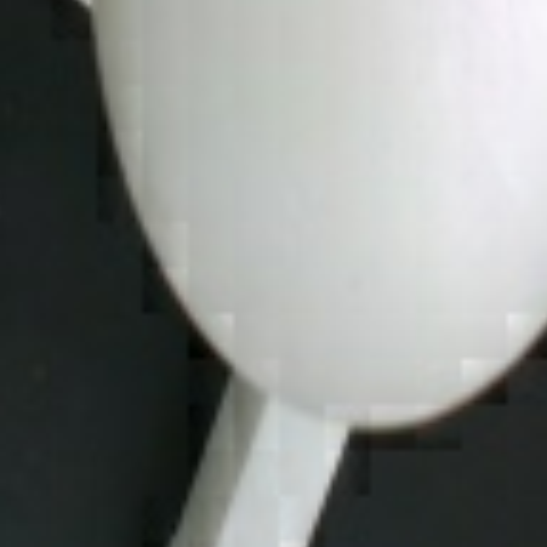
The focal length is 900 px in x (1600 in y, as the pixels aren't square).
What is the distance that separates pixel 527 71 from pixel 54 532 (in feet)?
0.609

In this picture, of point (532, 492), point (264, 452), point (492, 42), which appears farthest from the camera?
point (532, 492)

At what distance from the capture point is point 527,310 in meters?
0.095

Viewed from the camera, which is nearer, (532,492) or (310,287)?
(310,287)

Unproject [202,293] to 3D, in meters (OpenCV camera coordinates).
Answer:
(-0.008, 0.001, 0.096)

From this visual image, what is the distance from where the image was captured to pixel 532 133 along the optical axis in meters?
0.090

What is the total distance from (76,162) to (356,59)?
0.493ft

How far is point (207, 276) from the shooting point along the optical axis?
0.313 ft

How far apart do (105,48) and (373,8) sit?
0.029 m

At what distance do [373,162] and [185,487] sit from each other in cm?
16.8

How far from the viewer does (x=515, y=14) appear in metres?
0.088

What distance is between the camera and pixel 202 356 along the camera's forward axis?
9.54 inches

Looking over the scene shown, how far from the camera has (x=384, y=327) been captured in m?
0.093

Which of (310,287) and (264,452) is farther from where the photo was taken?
(264,452)

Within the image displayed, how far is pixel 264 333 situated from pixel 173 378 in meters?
0.150

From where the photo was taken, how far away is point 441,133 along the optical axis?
8.9 centimetres

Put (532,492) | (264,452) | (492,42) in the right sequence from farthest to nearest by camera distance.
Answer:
(532,492)
(264,452)
(492,42)

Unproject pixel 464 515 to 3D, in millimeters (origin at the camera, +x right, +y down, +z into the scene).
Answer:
(55, 39, 265)

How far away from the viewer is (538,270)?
9.4 centimetres

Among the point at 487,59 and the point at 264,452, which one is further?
the point at 264,452

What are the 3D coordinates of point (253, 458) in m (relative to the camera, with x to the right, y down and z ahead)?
(-0.005, 0.025, 0.217)

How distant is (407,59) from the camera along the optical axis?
8.8cm
